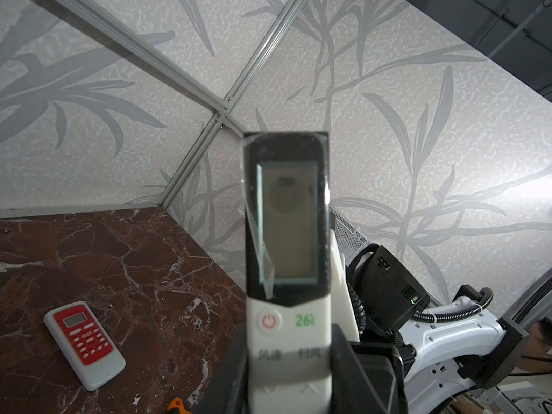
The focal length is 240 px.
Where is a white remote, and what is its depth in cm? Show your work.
Position in the image: (96, 360)
Endpoints: (61, 306), (109, 380)
Apparent size = √((109 − 61)² + (380 − 306)²) = 88 px
Physical size ≈ 13.5 cm
Depth = focal length × physical size / apparent size = 240 × 13.5 / 88 = 36.8 cm
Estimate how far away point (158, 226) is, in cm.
71.4
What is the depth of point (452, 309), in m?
0.358
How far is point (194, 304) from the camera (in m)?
0.580
